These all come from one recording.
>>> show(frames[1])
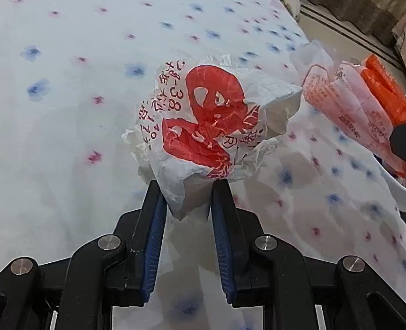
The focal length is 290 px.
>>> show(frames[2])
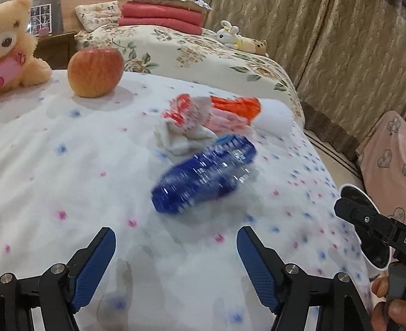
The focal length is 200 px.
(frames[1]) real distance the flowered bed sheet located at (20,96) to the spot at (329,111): 0.19 m
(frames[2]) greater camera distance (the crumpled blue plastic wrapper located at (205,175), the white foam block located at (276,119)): The white foam block
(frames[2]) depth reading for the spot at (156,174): 0.18 m
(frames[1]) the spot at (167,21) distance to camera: 0.24 m
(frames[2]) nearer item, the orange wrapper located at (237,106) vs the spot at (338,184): The orange wrapper located at (237,106)
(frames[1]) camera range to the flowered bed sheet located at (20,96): 0.15 m
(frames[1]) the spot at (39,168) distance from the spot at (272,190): 0.13 m
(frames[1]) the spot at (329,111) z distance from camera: 0.15 m
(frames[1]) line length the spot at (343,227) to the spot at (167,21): 0.22 m
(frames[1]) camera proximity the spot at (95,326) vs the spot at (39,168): The spot at (95,326)
